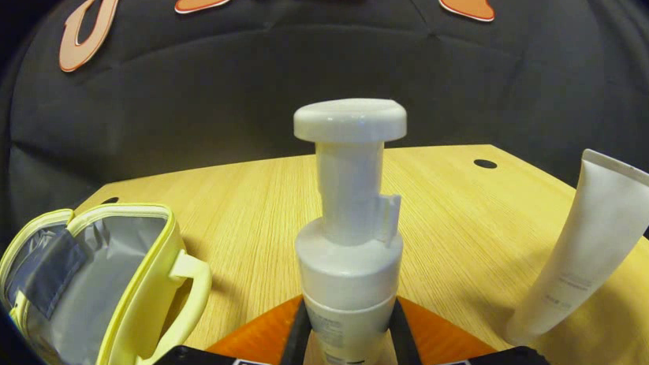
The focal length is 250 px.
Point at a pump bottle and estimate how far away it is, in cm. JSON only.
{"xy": [348, 255], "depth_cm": 9.6}
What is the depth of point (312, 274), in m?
0.098
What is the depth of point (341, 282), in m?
0.093
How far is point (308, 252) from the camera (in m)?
0.100
